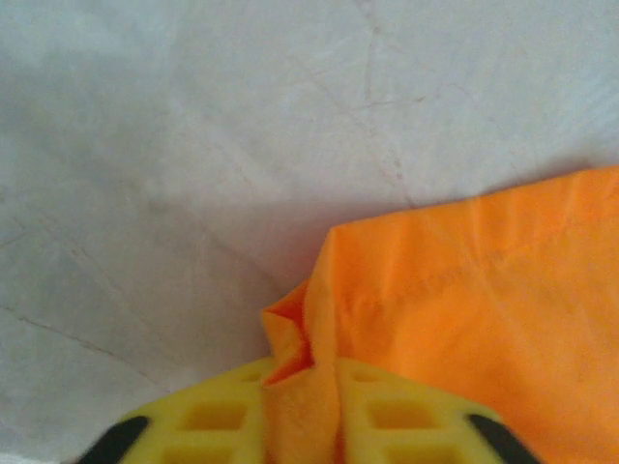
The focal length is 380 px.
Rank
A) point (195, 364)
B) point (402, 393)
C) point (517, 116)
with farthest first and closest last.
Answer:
point (517, 116) > point (195, 364) > point (402, 393)

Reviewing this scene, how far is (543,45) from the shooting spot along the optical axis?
125 millimetres

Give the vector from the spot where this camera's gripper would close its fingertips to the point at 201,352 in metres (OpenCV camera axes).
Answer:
(-0.027, -0.005, 0.004)

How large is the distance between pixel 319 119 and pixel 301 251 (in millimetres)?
35

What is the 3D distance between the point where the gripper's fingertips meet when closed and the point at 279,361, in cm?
1.4

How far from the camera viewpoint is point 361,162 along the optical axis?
0.104 meters

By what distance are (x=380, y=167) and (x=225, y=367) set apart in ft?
0.228

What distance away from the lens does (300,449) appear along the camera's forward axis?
6.2 cm

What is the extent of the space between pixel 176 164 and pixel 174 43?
0.024 m

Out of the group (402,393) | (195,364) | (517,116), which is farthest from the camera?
(517,116)

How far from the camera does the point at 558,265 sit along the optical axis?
150mm

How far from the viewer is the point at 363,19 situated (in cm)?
9.3

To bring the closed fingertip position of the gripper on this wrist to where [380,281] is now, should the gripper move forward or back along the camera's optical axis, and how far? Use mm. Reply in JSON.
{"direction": "forward", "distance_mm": 21}

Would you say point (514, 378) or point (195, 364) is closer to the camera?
point (195, 364)

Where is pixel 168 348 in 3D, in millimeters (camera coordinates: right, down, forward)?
(-33, 28, 92)

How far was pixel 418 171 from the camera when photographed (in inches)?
4.50

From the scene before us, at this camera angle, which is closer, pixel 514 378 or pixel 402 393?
pixel 402 393

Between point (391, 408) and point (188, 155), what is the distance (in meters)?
0.066

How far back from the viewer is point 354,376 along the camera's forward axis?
0.080 meters

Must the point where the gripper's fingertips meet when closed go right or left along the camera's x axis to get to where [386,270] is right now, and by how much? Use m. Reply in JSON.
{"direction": "right", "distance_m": 0.024}

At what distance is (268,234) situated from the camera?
0.317 feet

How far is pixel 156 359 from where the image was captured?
0.301 feet

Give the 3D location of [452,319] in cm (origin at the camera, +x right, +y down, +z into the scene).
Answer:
(5.0, 2.9, 12.8)

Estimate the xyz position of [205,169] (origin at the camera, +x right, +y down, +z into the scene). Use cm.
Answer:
(-2.2, -1.4, 8.5)

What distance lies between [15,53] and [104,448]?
67 mm
